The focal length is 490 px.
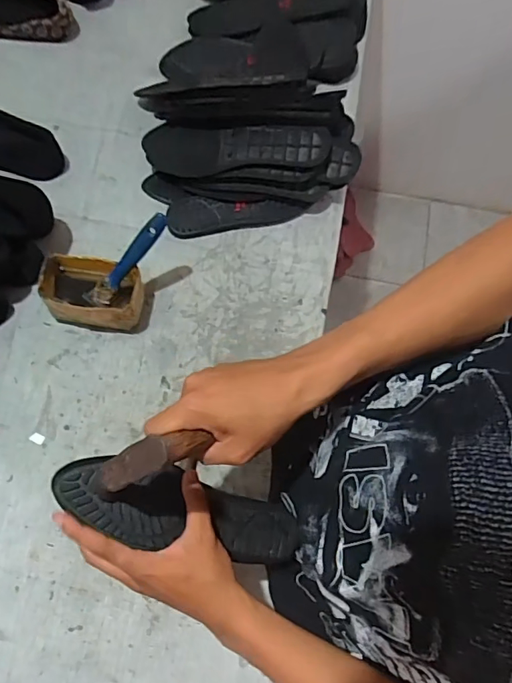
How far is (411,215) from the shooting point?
1.78m

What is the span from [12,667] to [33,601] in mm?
78

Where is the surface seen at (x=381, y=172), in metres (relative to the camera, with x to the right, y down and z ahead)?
(0.362, -0.479, 1.735)

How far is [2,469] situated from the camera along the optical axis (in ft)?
1.92

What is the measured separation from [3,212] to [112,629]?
0.53 m

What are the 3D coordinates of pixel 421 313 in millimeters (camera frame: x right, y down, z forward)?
(121, -12, 408)

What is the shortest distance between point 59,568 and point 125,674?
14.9cm

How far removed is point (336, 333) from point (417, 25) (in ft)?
4.12

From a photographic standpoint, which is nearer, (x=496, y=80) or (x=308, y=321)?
(x=308, y=321)

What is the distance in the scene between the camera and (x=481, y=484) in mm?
285

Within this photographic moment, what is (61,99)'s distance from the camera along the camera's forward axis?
0.82m

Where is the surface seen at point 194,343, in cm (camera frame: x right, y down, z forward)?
(-9.0, 1.4, 68.2)

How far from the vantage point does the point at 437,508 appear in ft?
1.01

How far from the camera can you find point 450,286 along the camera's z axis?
0.41 m

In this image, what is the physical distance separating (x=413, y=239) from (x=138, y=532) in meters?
1.55

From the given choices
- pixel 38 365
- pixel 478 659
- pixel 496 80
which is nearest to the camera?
pixel 478 659

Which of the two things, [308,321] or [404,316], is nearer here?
[404,316]

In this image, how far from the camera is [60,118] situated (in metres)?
0.81

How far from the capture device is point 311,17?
0.89m

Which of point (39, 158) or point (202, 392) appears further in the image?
point (39, 158)

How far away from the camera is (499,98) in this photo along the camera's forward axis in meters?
1.61

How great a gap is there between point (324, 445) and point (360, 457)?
82mm

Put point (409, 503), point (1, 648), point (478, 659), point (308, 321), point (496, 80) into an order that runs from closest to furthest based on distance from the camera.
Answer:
point (478, 659) < point (409, 503) < point (1, 648) < point (308, 321) < point (496, 80)
